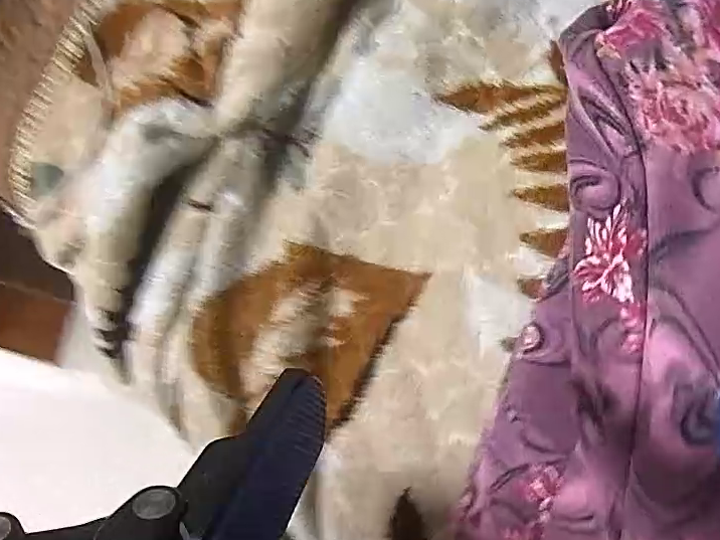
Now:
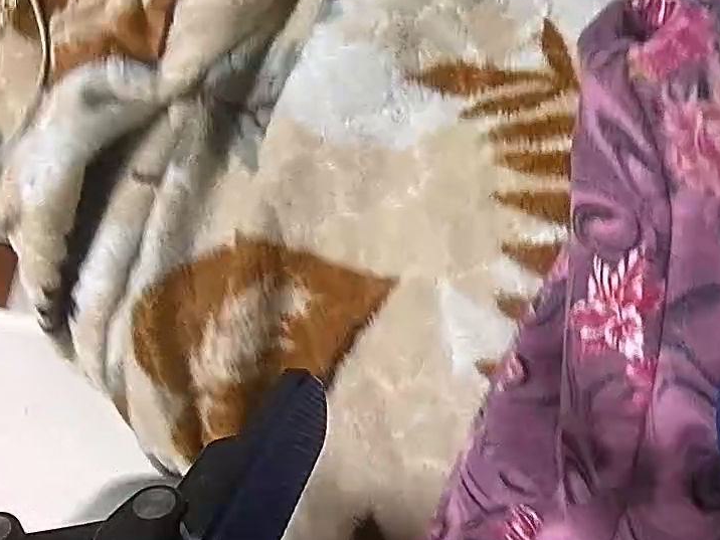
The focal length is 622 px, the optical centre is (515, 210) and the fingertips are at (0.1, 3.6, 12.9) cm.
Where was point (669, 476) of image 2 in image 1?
[661, 412]
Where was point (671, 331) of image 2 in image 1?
[654, 273]
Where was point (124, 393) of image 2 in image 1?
[180, 405]
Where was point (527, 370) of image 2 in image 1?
[543, 336]
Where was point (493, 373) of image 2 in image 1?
[514, 346]
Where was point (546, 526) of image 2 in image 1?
[567, 481]
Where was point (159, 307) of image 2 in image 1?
[216, 318]
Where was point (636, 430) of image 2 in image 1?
[635, 371]
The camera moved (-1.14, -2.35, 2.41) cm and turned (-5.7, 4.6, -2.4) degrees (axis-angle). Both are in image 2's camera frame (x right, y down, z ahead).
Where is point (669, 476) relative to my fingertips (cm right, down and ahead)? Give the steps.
Same point in image 1: (661, 412)
Lens distortion: too large to triangulate
Estimated depth ≈ 12.5 cm
Right of the camera ≈ 3.4 cm
Down from the camera ≈ 5.9 cm
From the fingertips = (right, down, depth) - fingertips = (3.4, 5.9, 12.5) - (0.1, 3.6, 12.9) = (3.3, 2.3, -0.4) cm
Would closing now pinch that exact spot? no
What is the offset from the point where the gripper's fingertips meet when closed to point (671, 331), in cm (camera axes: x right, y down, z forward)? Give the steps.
Same point in image 1: (654, 273)
Lens distortion: small
Without the rotation = (654, 273) rotated by (5.7, -4.6, 2.4) degrees = (600, 215)
Disparity in y = 215 - 331 = -116 px
Pixels from centre = 215 - 210 = 5 px
Depth = (focal length * move down - pixels from centre * move ahead) / disparity = (622 * (-2.35) - 5 * 2.41) / (-116) = (-1461.7 - 12.05) / (-116) = -1473.75 / (-116) = 12.7 cm
Right of the camera ≈ 3.3 cm
Down from the camera ≈ 2.6 cm
From the fingertips = (right, down, depth) - fingertips = (3.3, 2.6, 12.7) - (0.1, 3.6, 12.9) = (3.2, -1.0, -0.2) cm
Would closing now pinch that exact spot? maybe
